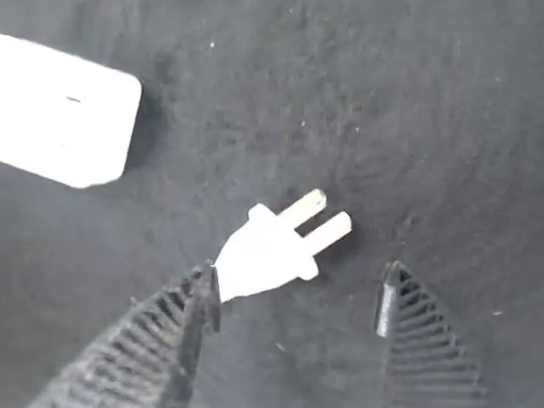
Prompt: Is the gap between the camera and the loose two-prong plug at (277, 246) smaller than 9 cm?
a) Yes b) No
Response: b

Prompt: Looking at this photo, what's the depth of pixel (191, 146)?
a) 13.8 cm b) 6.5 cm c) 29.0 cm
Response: a

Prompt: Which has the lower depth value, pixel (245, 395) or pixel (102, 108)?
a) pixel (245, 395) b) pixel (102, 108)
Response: b

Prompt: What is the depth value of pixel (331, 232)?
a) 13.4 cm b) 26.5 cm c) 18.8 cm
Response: a

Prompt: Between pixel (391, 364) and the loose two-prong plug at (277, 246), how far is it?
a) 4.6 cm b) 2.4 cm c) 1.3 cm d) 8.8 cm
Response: a

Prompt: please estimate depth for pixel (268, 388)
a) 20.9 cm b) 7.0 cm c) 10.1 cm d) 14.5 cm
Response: d

